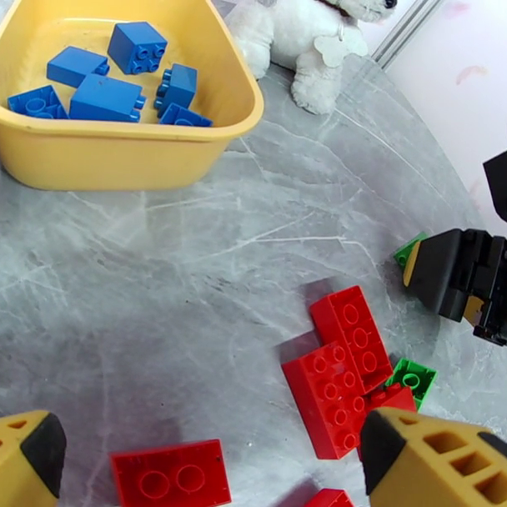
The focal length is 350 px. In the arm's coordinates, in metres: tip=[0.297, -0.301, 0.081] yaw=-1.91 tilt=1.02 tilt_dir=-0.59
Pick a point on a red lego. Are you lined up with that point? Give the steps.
Red lego: at (186, 476)
Spot straight below the gripper: (161, 432)
Error right in the image ≈ 0.007 m
Error up in the image ≈ -0.020 m
Image right, in the arm's axes = (cos(yaw), sin(yaw)) = (cos(-1.91), sin(-1.91)) = (-0.333, -0.943)
Image up, in the arm's axes = (-sin(yaw), cos(yaw)) = (0.943, -0.333)
Move = error right × image right + error up × image up = 0.007 × (-0.333, -0.943) + (-0.020) × (0.943, -0.333) = (-0.021, 0.000) m
New position = tip + move = (0.297, -0.301) + (-0.021, 0.000) = (0.276, -0.301) m
Distance to move = √((-0.021)² + 0.000²) = 0.021 m
Lined up (within 0.02 m)? 0.021 ≥ 0.02, so no
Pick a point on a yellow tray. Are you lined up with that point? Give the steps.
Yellow tray: at (47, 153)
Spot straight below the gripper: (161, 432)
Error right in the image ≈ -0.074 m
Error up in the image ≈ 0.114 m
Image right, in the arm's axes = (cos(yaw), sin(yaw)) = (cos(-1.91), sin(-1.91)) = (-0.333, -0.943)
Image up, in the arm's axes = (-sin(yaw), cos(yaw)) = (0.943, -0.333)
Move = error right × image right + error up × image up = -0.074 × (-0.333, -0.943) + 0.114 × (0.943, -0.333) = (0.132, 0.032) m
New position = tip + move = (0.297, -0.301) + (0.132, 0.032) = (0.429, -0.269) m
Distance to move = √(0.132² + 0.032²) = 0.136 m
Lined up (within 0.02 m)? 0.136 ≥ 0.02, so no
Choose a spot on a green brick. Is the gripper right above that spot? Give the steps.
Green brick: at (410, 373)
Spot straight below the gripper: (161, 432)
Error right in the image ≈ 0.165 m
Error up in the image ≈ 0.028 m
Image right, in the arm's axes = (cos(yaw), sin(yaw)) = (cos(-1.91), sin(-1.91)) = (-0.333, -0.943)
Image up, in the arm's axes = (-sin(yaw), cos(yaw)) = (0.943, -0.333)
Move = error right × image right + error up × image up = 0.165 × (-0.333, -0.943) + 0.028 × (0.943, -0.333) = (-0.029, -0.165) m
New position = tip + move = (0.297, -0.301) + (-0.029, -0.165) = (0.268, -0.466) m
Distance to move = √((-0.029)² + (-0.165)²) = 0.168 m
Lined up (within 0.02 m)? 0.168 ≥ 0.02, so no
